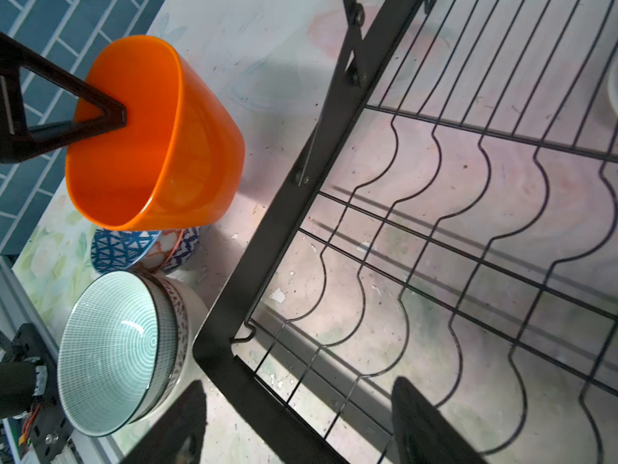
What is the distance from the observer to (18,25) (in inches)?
15.63

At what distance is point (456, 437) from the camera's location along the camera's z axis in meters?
0.07

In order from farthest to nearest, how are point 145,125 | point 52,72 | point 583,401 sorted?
point 145,125
point 583,401
point 52,72

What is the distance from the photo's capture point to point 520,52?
233 mm

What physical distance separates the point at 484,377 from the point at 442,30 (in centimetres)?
28.9

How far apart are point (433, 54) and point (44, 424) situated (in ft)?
1.94

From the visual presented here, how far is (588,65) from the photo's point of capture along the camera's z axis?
0.21 meters

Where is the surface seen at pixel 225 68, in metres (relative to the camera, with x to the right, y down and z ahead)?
(-0.130, -0.233, 0.400)

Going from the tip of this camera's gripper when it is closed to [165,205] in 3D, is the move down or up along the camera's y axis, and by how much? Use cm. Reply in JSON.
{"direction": "up", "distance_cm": 6.9}

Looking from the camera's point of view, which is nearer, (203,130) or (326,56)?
(203,130)

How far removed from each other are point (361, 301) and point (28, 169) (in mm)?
653

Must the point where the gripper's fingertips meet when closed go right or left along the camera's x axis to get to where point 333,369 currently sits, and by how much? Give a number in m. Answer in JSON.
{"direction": "right", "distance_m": 0.025}

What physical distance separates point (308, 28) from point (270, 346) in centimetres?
37.5

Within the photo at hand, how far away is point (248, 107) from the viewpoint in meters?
0.35

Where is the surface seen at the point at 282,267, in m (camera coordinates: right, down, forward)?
(-0.027, 0.034, 0.261)

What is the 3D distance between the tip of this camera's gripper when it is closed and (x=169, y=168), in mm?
129

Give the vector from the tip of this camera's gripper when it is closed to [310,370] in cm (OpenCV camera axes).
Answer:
(0.7, 5.9, 13.1)

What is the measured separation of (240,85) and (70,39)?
0.36m

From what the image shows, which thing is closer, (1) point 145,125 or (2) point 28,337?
(1) point 145,125

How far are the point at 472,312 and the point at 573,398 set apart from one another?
6.6cm

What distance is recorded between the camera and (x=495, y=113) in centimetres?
22.5

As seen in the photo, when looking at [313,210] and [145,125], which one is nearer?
[145,125]

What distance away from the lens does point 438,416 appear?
76mm

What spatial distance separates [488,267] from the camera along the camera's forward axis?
0.20m

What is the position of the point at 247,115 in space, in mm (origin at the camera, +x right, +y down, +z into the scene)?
(-83, -146, 351)

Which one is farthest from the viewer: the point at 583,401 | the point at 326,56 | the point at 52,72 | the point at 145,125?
the point at 326,56

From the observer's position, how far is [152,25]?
1.744ft
